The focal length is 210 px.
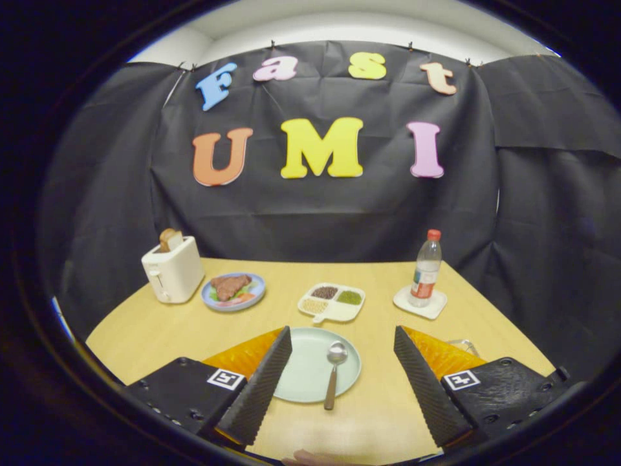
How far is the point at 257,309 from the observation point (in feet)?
1.65

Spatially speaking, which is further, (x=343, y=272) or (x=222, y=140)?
(x=222, y=140)

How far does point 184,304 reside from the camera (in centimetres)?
49.9

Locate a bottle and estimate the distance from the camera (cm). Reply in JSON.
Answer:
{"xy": [426, 270], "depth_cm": 43.0}

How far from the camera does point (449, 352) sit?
0.255ft

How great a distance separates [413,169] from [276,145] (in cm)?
61.8

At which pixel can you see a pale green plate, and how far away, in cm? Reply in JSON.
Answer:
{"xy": [306, 378], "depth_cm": 27.3}

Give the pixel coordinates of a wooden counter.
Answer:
(383, 414)

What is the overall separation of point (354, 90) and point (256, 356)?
1097 mm

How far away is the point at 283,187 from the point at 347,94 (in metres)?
0.59

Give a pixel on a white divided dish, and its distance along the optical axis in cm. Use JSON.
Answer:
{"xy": [332, 302], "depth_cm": 50.8}

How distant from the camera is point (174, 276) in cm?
46.9

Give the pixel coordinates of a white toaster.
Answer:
[173, 270]

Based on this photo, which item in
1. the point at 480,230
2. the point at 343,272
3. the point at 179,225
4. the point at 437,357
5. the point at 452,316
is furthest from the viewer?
the point at 179,225

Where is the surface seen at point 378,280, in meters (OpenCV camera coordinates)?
(0.216, 0.177, 0.631)

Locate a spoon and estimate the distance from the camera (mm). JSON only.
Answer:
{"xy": [333, 374], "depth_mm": 274}

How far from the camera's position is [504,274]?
66.0 cm

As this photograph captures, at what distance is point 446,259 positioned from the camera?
867 mm

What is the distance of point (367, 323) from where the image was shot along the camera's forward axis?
425 millimetres

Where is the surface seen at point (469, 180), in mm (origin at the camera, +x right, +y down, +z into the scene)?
(742, -302, 755)

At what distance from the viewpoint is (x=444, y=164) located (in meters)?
0.78

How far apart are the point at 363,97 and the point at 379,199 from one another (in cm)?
58.1

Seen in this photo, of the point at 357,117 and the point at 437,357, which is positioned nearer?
the point at 437,357
